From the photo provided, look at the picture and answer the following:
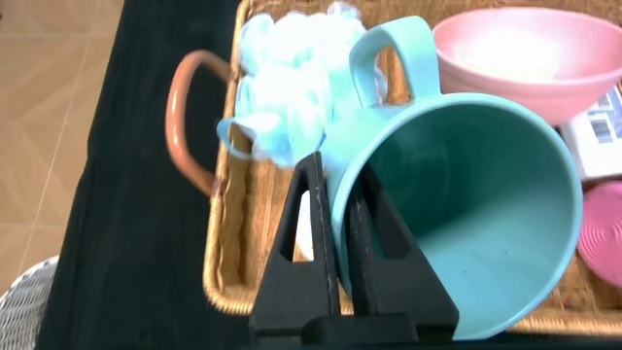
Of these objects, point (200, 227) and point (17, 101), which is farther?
point (17, 101)

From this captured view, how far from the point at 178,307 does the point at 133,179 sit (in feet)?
0.486

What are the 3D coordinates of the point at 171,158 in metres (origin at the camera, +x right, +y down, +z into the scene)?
(-0.149, -0.017, 0.351)

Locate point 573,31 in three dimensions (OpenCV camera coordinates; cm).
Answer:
(24.7, -13.1, 28.5)

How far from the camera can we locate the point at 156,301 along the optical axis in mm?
305

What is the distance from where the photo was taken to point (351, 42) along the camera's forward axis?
9.65 inches

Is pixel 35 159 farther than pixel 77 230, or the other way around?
pixel 35 159

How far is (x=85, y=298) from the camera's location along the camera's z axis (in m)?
0.314

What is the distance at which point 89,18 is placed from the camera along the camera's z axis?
1.469 meters

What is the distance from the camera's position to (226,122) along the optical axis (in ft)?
0.812

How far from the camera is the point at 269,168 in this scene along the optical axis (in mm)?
328

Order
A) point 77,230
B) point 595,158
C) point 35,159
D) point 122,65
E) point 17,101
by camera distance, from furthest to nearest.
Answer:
point 17,101 → point 35,159 → point 122,65 → point 77,230 → point 595,158

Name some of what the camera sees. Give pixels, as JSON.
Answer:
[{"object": "mug", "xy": [476, 224]}]

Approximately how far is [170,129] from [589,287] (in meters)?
0.379

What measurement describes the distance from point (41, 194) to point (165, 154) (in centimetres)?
124.7

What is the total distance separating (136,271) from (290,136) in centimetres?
21.7

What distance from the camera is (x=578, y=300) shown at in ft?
0.902

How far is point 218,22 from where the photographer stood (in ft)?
1.321
